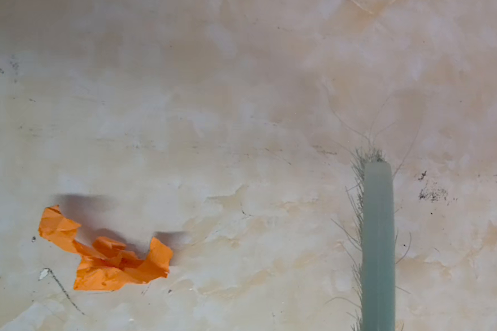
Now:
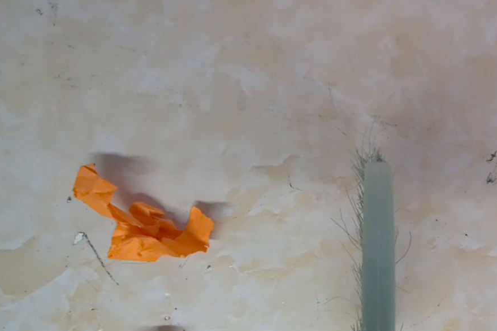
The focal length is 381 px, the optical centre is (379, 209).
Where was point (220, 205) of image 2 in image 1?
[178, 234]
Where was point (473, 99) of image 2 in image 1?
[403, 127]
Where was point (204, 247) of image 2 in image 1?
[164, 273]
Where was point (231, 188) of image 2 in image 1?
[188, 218]
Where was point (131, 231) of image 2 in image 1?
[95, 264]
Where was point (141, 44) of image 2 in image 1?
[99, 95]
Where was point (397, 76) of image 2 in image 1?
[334, 111]
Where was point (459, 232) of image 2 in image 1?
[398, 244]
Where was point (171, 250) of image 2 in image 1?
[134, 278]
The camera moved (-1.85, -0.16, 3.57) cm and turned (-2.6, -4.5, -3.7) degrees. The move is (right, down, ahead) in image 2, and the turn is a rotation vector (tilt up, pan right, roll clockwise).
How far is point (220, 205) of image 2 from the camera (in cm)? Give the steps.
Same point in image 1: (178, 234)
Lens distortion: small
Without the rotation = (178, 234) rotated by (2.6, 4.5, 3.7) degrees = (214, 205)
Shift in x = 214 − 220 = -6 px, too small to triangulate
Estimated depth ≈ 23.5 cm
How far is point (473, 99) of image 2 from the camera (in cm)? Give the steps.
Same point in image 1: (403, 127)
Lens distortion: small, but non-square pixels can throw off triangulation
Estimated depth ≈ 27.2 cm
